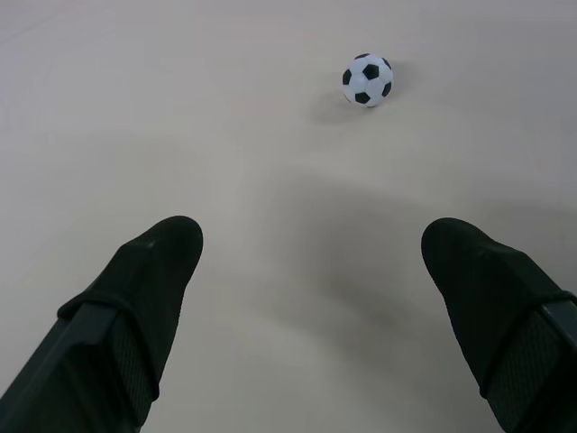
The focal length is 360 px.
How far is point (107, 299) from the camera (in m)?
0.062
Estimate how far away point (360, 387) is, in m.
0.098
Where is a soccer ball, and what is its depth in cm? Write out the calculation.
Location: (367, 78)
Opposite edges: (359, 104), (375, 55)
Apparent size = √((375 − 359)² + (104 − 55)²) = 52 px
Real size ≈ 2.2 cm
Distance = focal length × real size ÷ apparent size = 360 × 2.2 ÷ 52 = 15.2 cm
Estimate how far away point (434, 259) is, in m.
0.096
